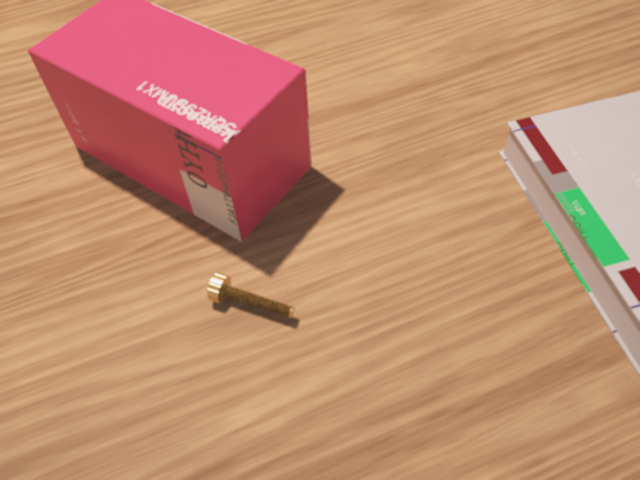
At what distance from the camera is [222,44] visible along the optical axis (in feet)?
1.050

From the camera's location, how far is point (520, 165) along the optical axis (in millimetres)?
348

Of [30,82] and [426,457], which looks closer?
[426,457]

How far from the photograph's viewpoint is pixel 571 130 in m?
0.341

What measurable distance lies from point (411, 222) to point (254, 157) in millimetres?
94

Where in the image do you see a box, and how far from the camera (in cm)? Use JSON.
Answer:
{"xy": [180, 109], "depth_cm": 29.3}

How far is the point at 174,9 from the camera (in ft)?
1.515

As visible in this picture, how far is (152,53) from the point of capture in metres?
0.318

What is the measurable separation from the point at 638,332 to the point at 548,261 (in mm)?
57

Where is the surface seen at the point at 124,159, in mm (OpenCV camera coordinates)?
(-110, -45, 350)

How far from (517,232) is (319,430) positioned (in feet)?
0.489

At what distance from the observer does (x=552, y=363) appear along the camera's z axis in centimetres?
28.8

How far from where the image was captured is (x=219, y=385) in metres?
0.288

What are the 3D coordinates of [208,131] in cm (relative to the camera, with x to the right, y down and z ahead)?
(-5.1, -4.9, 28.3)

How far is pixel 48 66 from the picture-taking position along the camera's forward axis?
0.322 meters

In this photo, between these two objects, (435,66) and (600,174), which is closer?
(600,174)

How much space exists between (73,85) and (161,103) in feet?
0.194

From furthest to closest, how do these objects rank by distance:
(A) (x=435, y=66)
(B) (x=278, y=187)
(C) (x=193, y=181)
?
1. (A) (x=435, y=66)
2. (B) (x=278, y=187)
3. (C) (x=193, y=181)
